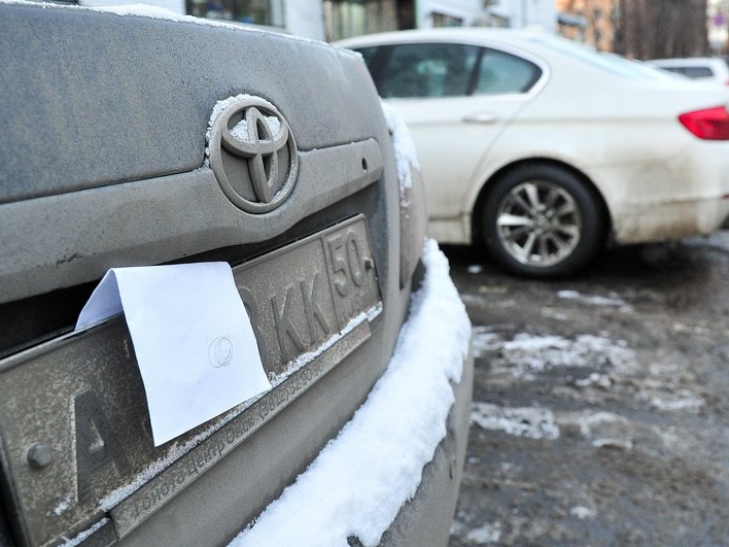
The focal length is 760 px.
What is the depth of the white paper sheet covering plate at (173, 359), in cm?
92.1
